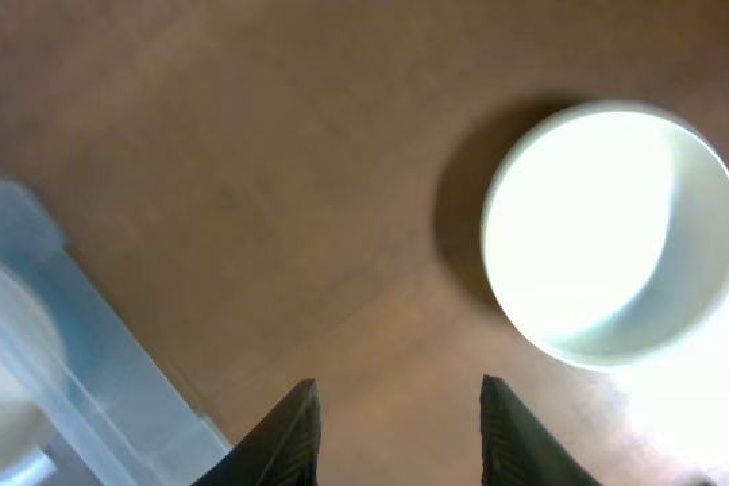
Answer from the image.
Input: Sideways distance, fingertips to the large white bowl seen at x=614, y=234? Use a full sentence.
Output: The horizontal offset in the image from the tool tip to the large white bowl seen at x=614, y=234 is 19.5 cm right.
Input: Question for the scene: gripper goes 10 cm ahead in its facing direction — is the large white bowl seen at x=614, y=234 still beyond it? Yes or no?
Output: Yes.
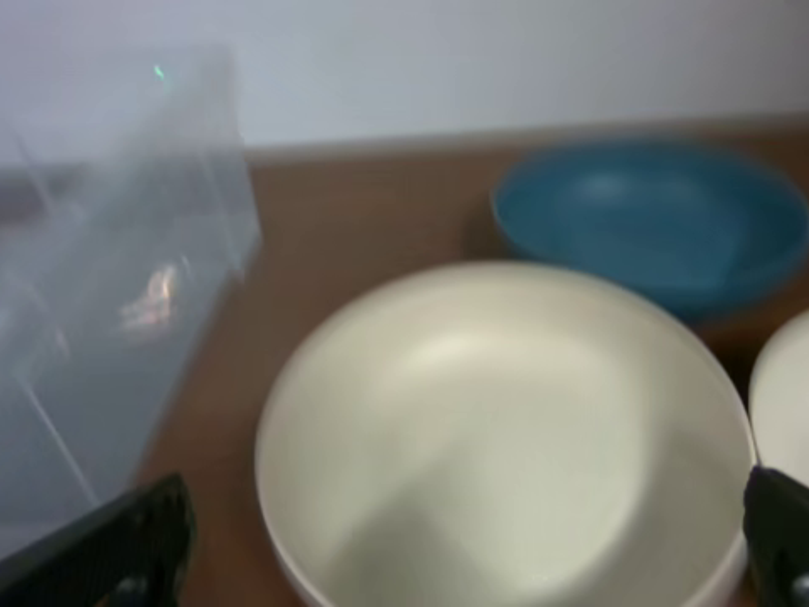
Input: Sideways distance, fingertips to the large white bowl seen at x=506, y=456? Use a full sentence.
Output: The horizontal offset in the image from the tool tip to the large white bowl seen at x=506, y=456 is 2.4 cm right.
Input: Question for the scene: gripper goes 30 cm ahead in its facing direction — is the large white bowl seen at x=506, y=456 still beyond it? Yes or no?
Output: No.
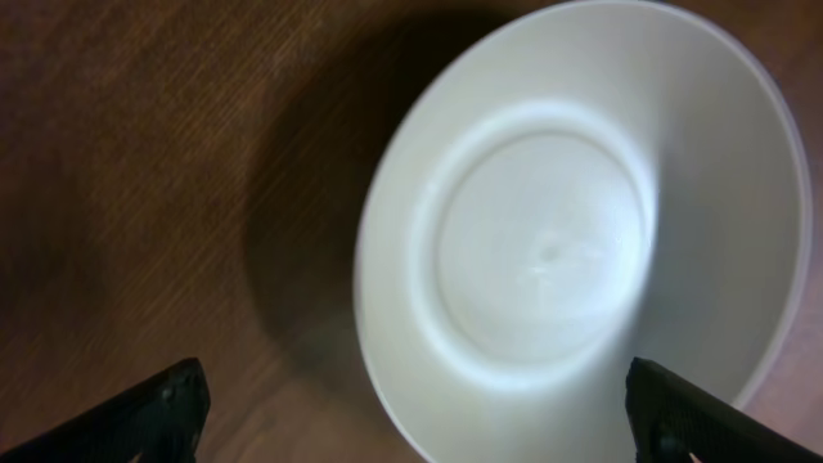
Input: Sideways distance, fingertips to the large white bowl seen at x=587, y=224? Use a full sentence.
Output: The horizontal offset in the image from the tool tip to the large white bowl is 9.0 cm right.
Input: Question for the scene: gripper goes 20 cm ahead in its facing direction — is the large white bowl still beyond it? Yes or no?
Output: No.
